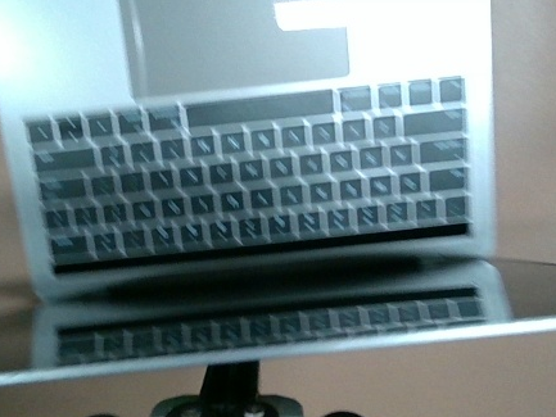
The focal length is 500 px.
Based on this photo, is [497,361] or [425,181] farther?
[497,361]

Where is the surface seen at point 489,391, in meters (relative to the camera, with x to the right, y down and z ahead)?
(0.149, 0.129, 0.357)

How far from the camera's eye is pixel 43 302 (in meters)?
0.331

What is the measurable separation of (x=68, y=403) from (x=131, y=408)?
0.145ft

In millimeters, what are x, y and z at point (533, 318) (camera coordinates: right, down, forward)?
(80, 34, 158)

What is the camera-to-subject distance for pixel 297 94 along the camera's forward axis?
0.302m

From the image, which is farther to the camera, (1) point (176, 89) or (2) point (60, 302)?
(2) point (60, 302)

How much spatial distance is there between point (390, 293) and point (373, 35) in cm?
16.2

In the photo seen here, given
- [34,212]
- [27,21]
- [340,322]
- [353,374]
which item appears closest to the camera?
[340,322]

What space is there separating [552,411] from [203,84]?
33.2cm

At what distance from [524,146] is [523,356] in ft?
0.479

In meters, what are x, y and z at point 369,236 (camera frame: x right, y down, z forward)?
(0.059, 0.018, 0.324)

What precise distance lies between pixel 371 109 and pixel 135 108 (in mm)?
145

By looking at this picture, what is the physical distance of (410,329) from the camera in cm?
16.3

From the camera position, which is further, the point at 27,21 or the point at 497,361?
the point at 497,361

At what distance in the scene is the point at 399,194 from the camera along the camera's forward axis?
31.8 cm

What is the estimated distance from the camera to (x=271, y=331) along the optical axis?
169 millimetres

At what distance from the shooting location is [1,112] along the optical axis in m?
0.300

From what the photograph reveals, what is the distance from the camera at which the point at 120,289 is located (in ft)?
1.073

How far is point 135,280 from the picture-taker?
1.070 ft

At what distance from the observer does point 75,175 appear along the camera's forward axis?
0.310 m

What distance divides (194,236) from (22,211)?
11.2 centimetres

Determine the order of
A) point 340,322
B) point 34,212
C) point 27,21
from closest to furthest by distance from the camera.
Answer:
point 340,322 < point 27,21 < point 34,212
